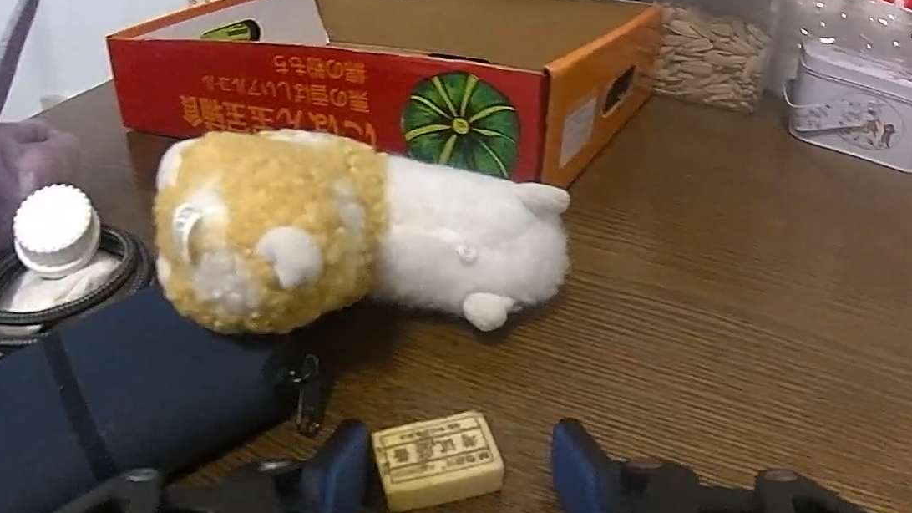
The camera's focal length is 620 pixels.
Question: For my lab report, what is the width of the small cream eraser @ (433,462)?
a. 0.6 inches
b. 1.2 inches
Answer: b

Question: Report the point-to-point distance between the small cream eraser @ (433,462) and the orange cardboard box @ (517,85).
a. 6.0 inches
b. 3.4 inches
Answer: a

